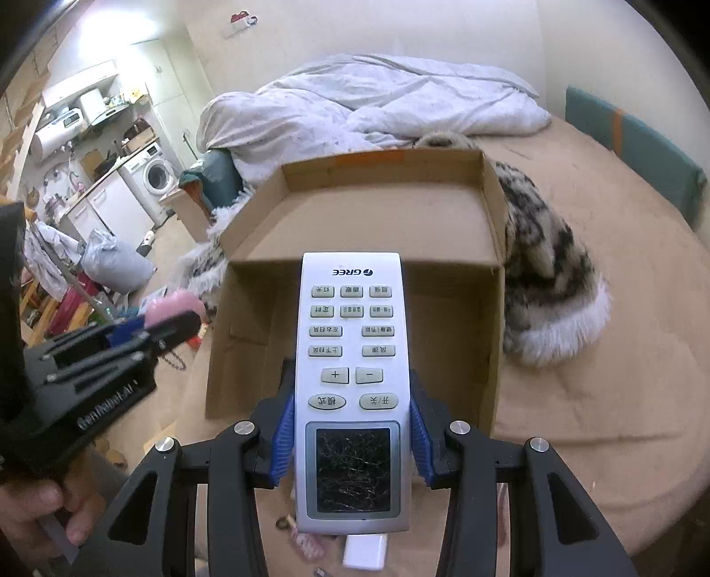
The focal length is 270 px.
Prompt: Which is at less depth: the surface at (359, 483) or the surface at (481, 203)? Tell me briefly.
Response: Going with the surface at (359, 483).

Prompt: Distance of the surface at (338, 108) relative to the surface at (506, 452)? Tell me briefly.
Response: About 119.9 cm apart.

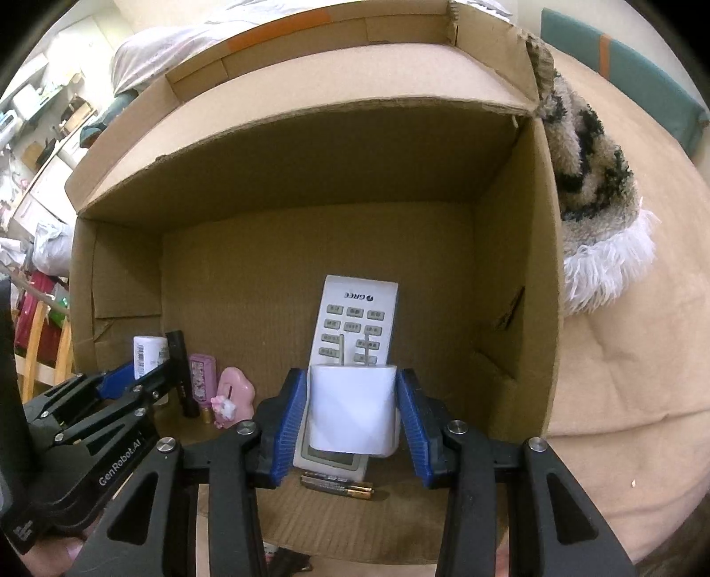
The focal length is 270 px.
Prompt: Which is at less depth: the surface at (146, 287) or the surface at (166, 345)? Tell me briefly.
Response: Going with the surface at (166, 345).

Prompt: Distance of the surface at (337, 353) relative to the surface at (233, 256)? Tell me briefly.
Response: About 11.4 cm apart.

